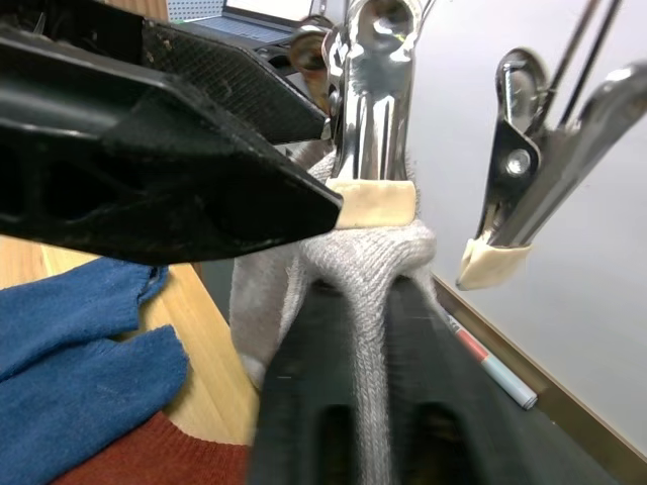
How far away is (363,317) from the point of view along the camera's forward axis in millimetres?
69

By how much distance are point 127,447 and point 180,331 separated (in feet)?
0.276

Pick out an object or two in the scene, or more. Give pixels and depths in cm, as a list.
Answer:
- light grey sock (369, 252): 7.9 cm

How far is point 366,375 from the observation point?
0.065 metres

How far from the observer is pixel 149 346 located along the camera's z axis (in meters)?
0.259

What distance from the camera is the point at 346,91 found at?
0.098m

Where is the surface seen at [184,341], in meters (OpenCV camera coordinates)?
(-0.101, 0.072, 0.279)

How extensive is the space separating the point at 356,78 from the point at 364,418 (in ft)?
0.253

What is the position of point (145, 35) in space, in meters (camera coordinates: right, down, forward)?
(-0.043, -0.048, 0.091)

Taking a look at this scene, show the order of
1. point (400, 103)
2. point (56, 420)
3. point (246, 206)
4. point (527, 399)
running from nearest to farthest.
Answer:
1. point (246, 206)
2. point (400, 103)
3. point (56, 420)
4. point (527, 399)

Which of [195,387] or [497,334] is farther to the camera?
[497,334]

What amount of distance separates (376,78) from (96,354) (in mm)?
256

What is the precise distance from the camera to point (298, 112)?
10.3 centimetres

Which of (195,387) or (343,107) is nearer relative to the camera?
(343,107)

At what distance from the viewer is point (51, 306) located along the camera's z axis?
0.947 ft

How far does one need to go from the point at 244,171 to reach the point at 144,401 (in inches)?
8.81

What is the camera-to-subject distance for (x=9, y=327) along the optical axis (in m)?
0.269

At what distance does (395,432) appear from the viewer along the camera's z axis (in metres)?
0.061
